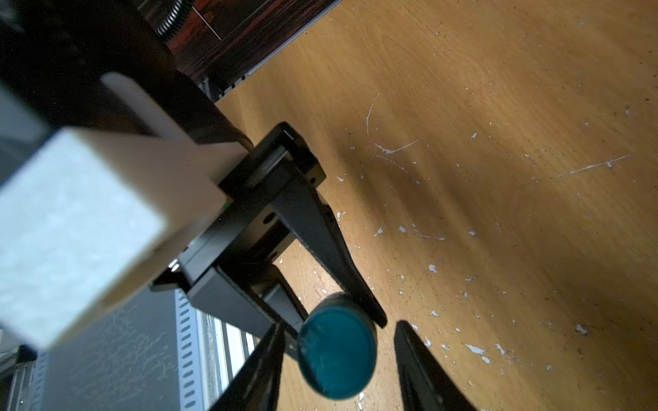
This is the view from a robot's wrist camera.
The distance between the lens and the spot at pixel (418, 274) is 0.245 m.
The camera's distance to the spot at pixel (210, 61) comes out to 0.510 m.
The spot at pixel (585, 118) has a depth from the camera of 0.229 m.
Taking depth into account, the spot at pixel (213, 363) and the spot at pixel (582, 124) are 0.501 m apart.
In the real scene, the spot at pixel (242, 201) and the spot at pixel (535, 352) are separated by 0.258 m, point to point.
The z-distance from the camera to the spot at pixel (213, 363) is 0.312 m.
